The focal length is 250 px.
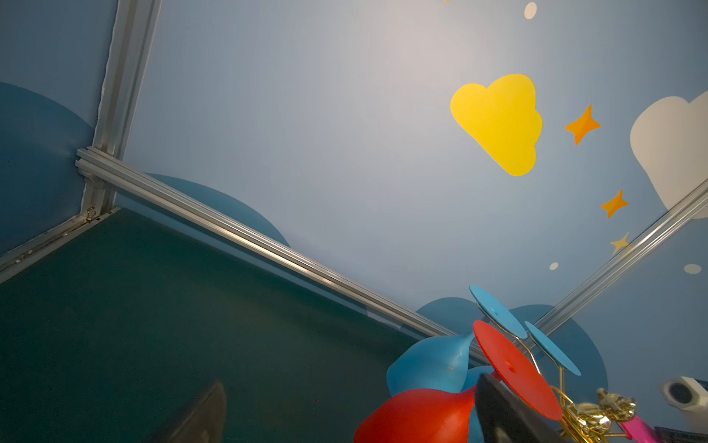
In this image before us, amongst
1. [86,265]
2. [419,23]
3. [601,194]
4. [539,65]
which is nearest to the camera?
[86,265]

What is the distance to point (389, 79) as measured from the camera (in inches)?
17.13

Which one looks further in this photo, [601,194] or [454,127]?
[601,194]

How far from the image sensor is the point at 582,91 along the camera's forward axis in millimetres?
485

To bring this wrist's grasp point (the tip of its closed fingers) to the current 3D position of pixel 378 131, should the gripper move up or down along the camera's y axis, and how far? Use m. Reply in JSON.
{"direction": "up", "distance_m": 0.255}

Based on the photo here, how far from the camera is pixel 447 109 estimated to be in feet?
1.543

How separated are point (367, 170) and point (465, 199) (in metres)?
0.244

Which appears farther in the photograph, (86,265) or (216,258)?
(216,258)

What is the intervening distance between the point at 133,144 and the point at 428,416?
1.916 feet

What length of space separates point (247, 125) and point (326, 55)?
17.4 cm

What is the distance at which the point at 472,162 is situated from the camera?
1.735 ft

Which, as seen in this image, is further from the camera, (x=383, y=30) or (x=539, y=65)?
(x=539, y=65)

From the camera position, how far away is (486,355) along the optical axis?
17.5cm

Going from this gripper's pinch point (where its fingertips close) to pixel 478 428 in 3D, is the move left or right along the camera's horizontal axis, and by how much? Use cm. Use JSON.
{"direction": "right", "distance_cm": 10.6}

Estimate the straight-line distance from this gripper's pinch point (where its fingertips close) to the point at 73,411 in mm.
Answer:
342

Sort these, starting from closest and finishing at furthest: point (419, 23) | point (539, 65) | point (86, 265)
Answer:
1. point (86, 265)
2. point (419, 23)
3. point (539, 65)

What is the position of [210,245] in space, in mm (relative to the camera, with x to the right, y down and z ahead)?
(-295, -2, 531)

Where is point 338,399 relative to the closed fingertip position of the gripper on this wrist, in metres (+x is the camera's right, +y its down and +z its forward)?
(-0.017, 0.207, 0.358)

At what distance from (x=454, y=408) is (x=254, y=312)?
1.243 feet

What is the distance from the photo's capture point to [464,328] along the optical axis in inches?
31.37

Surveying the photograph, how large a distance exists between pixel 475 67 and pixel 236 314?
59.2cm

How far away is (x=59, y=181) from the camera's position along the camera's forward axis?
373mm

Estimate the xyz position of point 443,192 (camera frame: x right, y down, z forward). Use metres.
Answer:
(0.211, -0.111, 0.554)

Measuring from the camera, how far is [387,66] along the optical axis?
42.5cm

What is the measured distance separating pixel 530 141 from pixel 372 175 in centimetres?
34.1

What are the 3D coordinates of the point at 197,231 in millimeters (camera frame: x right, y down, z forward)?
(-309, -29, 509)

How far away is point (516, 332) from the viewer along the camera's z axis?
10.39 inches
